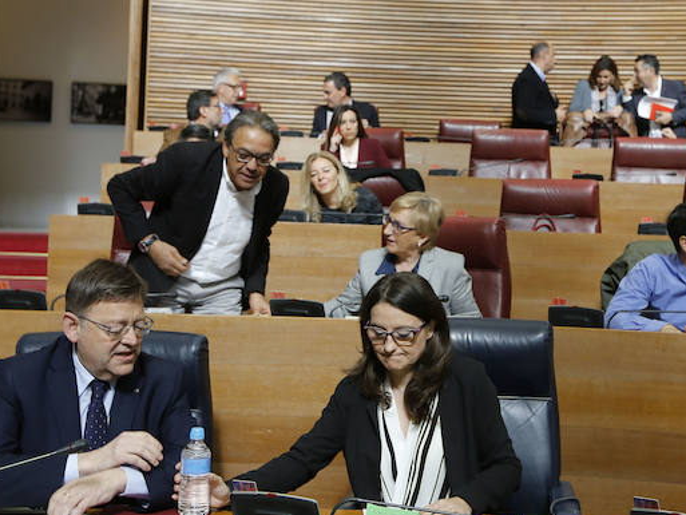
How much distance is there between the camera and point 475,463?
214 cm

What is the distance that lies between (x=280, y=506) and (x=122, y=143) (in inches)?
353

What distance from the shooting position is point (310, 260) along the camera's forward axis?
419 centimetres

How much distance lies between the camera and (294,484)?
6.93 feet

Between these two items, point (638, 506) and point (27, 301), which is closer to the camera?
point (638, 506)

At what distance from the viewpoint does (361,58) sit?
8.20m

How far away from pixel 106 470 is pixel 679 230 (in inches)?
81.0

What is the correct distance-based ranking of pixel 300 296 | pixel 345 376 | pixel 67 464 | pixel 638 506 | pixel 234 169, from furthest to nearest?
pixel 300 296
pixel 234 169
pixel 345 376
pixel 67 464
pixel 638 506

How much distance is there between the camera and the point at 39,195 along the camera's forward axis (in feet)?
32.9

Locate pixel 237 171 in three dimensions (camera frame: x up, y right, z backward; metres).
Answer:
(0.26, -0.32, -3.09)

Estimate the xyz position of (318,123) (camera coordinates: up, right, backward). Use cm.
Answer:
(90, -16, -689)

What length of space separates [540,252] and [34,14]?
7.17 metres

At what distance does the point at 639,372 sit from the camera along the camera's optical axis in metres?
2.61

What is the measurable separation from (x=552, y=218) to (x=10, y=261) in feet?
9.81

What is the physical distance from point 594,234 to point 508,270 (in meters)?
0.58

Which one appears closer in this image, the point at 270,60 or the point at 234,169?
the point at 234,169

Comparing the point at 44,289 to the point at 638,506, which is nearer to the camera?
the point at 638,506

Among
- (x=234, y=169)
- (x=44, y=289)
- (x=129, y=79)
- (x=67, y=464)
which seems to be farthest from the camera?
(x=129, y=79)

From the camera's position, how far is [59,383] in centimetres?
208

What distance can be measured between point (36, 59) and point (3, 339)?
7.83 metres

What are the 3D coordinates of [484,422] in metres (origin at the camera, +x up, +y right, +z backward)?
(-0.34, 0.30, -2.14)

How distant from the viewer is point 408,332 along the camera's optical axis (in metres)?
2.08

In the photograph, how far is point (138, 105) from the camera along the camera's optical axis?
26.8 feet
